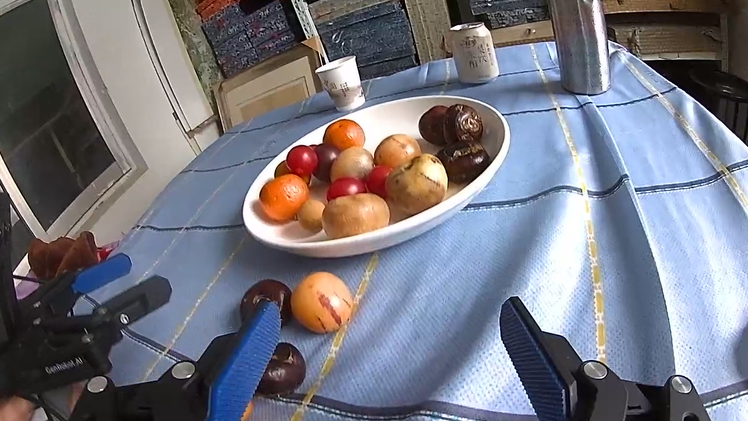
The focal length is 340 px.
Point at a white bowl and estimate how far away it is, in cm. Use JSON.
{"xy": [381, 121], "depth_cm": 39.3}
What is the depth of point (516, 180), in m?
0.259
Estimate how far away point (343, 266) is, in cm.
24.4
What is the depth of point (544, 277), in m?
0.175
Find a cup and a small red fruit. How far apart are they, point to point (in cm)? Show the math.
Cup: pixel (339, 77), depth ≈ 51.0 cm
Small red fruit: pixel (300, 158), depth ≈ 29.3 cm
Gap in the image plane ≈ 17.1 cm
Depth gap = 51.0 − 29.3 = 21.7 cm
Total distance = √(gap in the image plane² + depth gap²) = √(17.1² + 21.7²) = 27.6 cm
